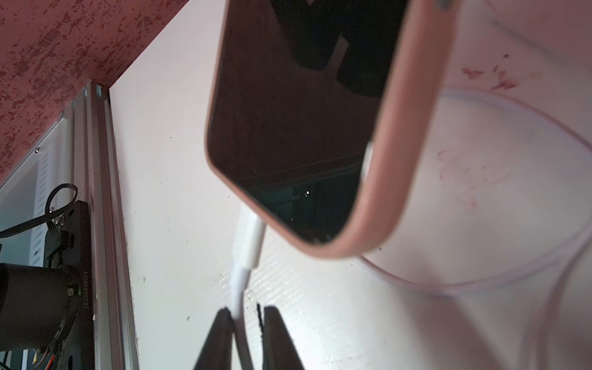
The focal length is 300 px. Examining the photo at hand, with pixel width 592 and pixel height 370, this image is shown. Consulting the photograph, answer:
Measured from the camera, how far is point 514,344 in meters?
0.14

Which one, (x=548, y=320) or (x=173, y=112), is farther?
(x=173, y=112)

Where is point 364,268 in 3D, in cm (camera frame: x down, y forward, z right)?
(4.0, 16.7, 3.3)

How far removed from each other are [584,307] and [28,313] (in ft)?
1.09

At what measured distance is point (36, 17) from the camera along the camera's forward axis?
0.32 m

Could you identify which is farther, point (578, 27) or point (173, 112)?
point (173, 112)

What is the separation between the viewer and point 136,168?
0.932ft

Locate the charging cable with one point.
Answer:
(243,350)

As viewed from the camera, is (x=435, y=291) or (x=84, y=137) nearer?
(x=435, y=291)

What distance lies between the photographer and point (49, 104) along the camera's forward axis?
400mm

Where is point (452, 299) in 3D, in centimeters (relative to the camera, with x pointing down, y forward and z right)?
(4.6, 14.9, 6.6)

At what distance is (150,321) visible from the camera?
8.62 inches

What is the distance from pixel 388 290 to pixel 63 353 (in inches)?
10.48

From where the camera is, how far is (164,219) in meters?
0.24

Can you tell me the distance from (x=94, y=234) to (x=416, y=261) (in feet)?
0.96

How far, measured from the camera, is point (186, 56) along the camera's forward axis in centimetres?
29.9

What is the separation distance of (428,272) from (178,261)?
0.17 meters

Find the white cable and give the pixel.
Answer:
(249,235)

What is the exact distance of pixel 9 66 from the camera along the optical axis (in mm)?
335
